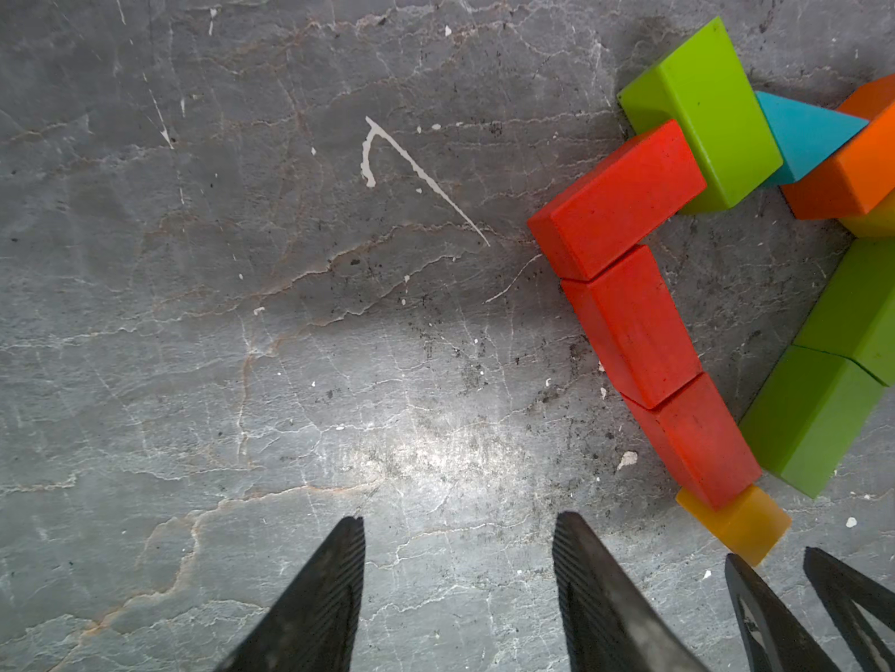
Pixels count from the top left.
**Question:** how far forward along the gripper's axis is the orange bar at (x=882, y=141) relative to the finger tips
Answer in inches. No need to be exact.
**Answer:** Estimated 4 inches.

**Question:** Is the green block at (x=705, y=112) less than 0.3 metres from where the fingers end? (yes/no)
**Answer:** Yes.

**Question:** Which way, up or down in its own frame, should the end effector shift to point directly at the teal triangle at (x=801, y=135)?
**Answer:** Move up.

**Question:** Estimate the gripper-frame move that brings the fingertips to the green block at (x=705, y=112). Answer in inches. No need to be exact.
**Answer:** Shift 4 inches right, 4 inches up and 4 inches forward.

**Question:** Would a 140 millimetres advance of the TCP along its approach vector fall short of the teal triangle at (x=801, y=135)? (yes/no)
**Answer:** No.

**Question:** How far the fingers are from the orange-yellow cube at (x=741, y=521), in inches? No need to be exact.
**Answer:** Distance is 6 inches.

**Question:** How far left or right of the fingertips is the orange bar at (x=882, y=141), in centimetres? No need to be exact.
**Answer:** Close to 18 centimetres right.

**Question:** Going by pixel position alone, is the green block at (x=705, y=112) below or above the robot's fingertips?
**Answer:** In the image, the green block at (x=705, y=112) is above the robot's fingertips.

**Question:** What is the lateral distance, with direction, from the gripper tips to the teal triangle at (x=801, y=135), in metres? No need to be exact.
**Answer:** I'd say 0.14 metres right.

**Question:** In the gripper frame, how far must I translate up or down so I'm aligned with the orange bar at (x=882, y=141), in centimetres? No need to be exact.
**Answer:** The up/down move of the end effector in its own frame that lines it up with the orange bar at (x=882, y=141) is 8 centimetres up.

